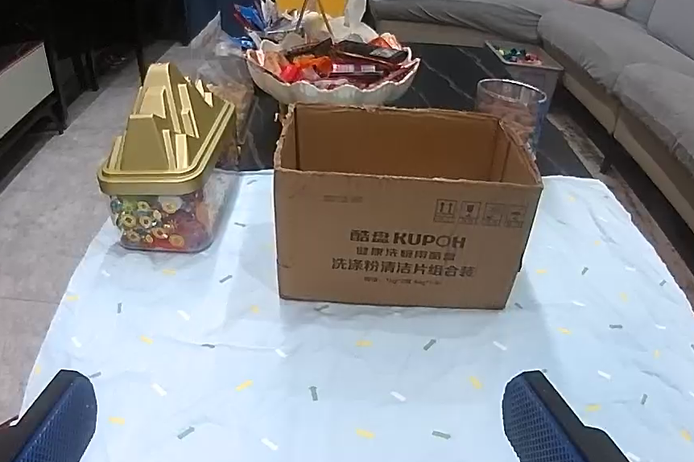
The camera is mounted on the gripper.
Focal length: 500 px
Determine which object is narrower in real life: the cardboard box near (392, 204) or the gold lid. gold lid
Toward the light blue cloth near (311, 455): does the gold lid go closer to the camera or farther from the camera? closer
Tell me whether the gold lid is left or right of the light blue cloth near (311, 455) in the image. left
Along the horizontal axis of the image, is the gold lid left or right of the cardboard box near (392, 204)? left
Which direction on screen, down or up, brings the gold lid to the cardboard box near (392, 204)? down
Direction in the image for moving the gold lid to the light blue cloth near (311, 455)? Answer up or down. down
